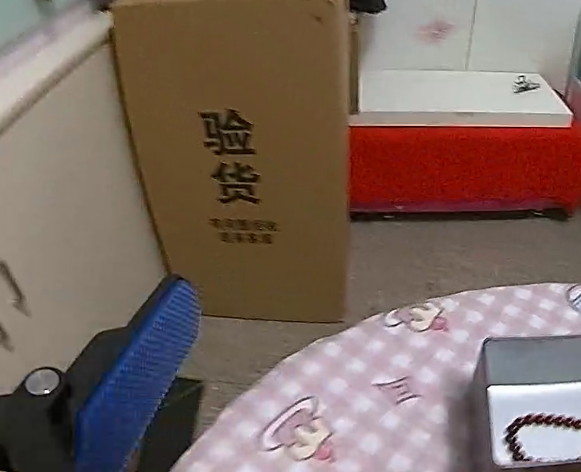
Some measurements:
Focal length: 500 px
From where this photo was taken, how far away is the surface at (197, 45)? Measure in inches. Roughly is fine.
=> 33 inches
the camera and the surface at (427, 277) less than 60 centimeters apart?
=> no
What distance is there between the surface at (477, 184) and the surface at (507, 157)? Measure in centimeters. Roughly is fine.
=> 12 centimeters
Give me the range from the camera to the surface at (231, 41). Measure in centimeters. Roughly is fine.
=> 81 centimeters
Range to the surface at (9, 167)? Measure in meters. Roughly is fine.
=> 0.64 meters
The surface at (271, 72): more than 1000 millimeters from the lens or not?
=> no
